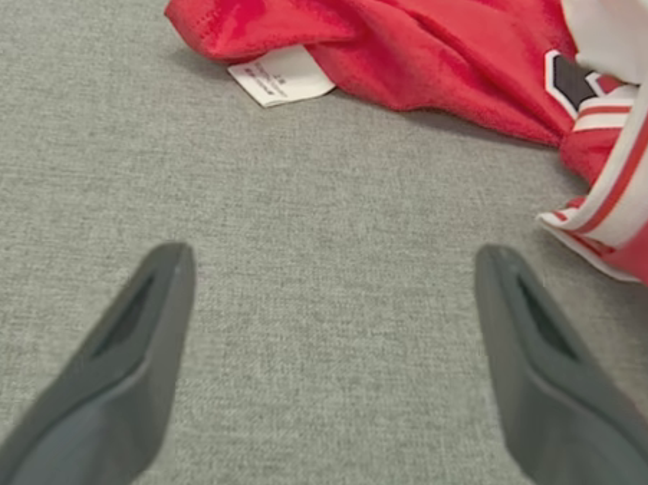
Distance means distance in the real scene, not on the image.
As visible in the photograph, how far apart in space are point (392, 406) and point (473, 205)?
0.084m

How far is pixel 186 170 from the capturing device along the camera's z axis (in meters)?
0.218

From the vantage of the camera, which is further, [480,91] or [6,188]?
[480,91]

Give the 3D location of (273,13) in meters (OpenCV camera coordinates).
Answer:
(-0.018, -0.084, 0.252)

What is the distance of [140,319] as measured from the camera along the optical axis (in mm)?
88

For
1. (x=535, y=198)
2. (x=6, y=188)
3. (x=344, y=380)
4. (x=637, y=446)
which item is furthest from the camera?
(x=535, y=198)

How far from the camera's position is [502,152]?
0.836 ft

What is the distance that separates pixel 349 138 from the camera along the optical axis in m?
0.245

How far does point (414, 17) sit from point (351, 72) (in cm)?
3.0

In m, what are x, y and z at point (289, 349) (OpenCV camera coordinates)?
(-0.009, 0.027, 0.179)

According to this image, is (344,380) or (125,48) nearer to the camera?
(344,380)

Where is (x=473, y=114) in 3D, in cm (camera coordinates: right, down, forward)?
(5.4, -4.7, 25.3)

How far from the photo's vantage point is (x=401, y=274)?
20.3 centimetres

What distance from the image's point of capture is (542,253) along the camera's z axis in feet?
0.720

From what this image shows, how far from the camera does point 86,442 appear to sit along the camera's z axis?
72 mm

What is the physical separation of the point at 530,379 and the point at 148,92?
0.646 feet

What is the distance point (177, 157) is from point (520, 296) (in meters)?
0.153

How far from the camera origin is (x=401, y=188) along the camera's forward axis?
9.06 inches

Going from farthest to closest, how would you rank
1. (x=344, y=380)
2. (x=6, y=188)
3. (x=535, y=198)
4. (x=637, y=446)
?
(x=535, y=198)
(x=6, y=188)
(x=344, y=380)
(x=637, y=446)

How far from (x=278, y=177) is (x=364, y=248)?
0.039m

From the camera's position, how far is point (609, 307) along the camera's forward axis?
20.8 centimetres

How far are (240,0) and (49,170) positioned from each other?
0.321 feet

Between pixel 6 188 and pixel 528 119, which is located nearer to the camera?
pixel 6 188
